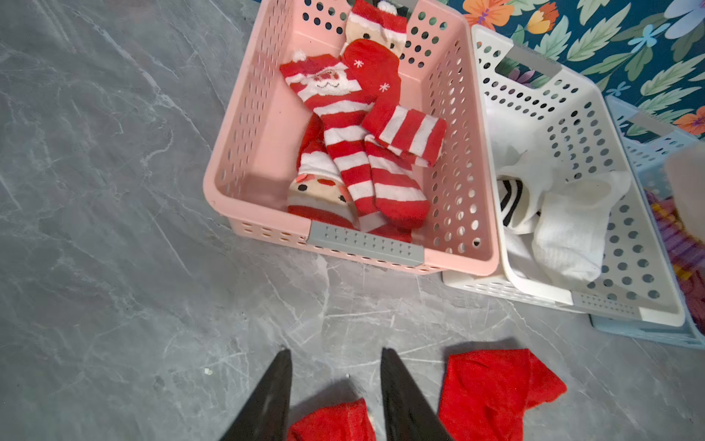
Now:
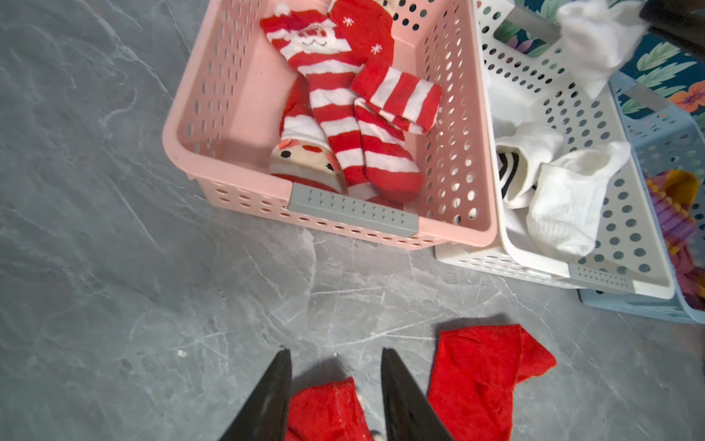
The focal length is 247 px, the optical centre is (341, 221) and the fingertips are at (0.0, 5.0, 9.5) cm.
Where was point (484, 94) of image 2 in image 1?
[484, 129]
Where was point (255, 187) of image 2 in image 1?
[278, 225]
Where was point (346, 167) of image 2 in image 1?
[357, 198]
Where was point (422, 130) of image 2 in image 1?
[427, 163]
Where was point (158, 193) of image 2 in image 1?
[189, 223]
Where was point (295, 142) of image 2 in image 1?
[311, 176]
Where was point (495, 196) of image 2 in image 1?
[497, 227]
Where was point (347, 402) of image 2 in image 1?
[359, 422]
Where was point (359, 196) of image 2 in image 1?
[370, 225]
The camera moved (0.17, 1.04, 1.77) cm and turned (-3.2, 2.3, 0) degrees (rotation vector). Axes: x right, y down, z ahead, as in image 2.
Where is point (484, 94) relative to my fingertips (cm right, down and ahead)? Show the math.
Same point in image 1: (484, 129)
Lens distortion: small
Without the rotation = (484, 129) rotated by (3.2, -2.3, 0) degrees = (474, 115)
Parallax in y = 115 - 94 = 21 px
Pixels from centre = 115 - 221 = -106 px
Depth = (focal length * move down - pixels from centre * move ahead) / parallax = (247 * 1.04 - (-106) * 1.77) / 21 = (256.88 - (-187.62)) / 21 = 444.5 / 21 = 21.2 cm
Right of the camera ≈ 12.4 cm
Down from the camera ≈ -10.3 cm
From the fingertips = (right, down, depth) - fingertips = (12.4, -10.3, 21.2) - (0.0, 5.0, 9.5) = (12.4, -15.3, 11.7) cm
Between the fingers? no
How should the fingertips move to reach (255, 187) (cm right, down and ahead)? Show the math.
Same point in image 1: (278, 225)
Lens distortion: small, but non-square pixels can throw off triangulation
Estimated depth ≈ 12.7 cm
Right of the camera = (x - centre x) * depth / focal length = (255 - 341) * 12.7 / 247 = -4.4 cm
Down from the camera = (y - centre y) * depth / focal length = (187 - 221) * 12.7 / 247 = -1.7 cm
From the fingertips = (right, down, depth) - fingertips = (-4.4, -1.7, 12.7) - (0.0, 5.0, 9.5) = (-4.4, -6.7, 3.2) cm
Between the fingers? no
